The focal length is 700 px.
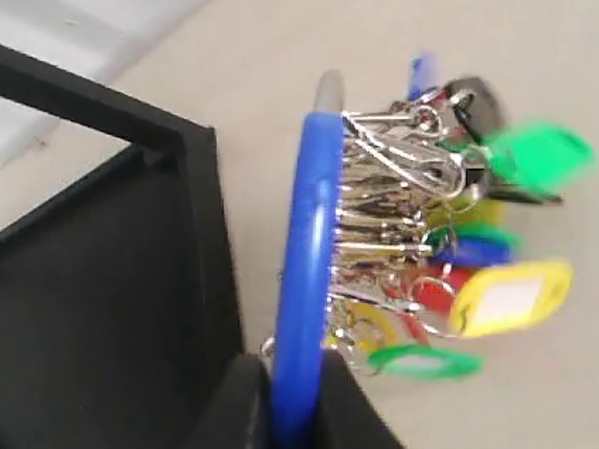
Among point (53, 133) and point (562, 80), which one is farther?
point (53, 133)

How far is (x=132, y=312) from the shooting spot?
358 millimetres

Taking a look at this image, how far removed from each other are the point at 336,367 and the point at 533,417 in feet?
0.505

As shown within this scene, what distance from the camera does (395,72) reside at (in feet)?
0.992

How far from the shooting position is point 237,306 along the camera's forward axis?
33.1 centimetres

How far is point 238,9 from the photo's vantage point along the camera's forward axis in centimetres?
37.9

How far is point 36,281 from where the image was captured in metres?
0.422

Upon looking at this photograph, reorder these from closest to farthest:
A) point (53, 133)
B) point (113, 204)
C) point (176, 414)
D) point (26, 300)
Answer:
point (176, 414) → point (113, 204) → point (26, 300) → point (53, 133)

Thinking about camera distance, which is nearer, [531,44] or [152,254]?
[531,44]

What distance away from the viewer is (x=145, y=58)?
425 millimetres

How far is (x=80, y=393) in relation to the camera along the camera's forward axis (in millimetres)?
371

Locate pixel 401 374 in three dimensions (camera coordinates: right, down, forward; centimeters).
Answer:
(3.8, 5.6, 26.3)

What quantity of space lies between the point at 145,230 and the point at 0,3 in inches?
5.56

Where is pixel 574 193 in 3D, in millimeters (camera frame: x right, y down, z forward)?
(95, -11, 244)

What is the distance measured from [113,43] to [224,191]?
0.127 m

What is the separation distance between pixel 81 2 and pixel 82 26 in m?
0.019

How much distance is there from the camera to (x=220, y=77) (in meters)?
0.377

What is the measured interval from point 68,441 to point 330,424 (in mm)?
317

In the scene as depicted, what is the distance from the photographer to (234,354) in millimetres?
320

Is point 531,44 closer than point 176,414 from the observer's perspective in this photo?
Yes

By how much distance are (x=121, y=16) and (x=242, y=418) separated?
0.347m

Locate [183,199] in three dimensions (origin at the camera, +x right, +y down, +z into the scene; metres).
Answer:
(-0.057, -0.013, 0.343)

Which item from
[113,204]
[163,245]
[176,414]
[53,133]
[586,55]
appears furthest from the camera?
[53,133]
